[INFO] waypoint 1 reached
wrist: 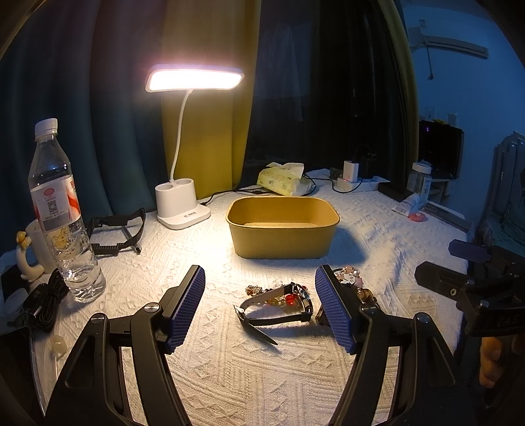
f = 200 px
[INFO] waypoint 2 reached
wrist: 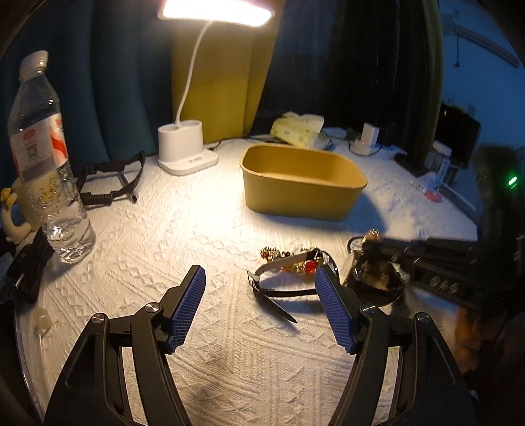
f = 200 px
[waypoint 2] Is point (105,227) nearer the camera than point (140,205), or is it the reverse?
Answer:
The nearer one is point (105,227).
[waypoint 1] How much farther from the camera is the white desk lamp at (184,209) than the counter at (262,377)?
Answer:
Just about 27.8 cm.
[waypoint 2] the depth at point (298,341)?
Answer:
I'd say 13.2 cm.
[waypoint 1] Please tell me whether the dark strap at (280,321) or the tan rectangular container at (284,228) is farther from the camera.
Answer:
The tan rectangular container, I'd say.
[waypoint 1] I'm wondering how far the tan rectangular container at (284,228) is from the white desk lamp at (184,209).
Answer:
About 24.5 cm, straight-line.
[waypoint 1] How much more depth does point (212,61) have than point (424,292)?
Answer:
My estimate is 15.4 cm.
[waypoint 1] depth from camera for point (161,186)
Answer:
Approximately 38.6 cm.
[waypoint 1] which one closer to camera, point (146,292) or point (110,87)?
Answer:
Should be point (146,292).
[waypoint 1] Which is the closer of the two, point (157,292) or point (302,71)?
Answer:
I'd say point (157,292).
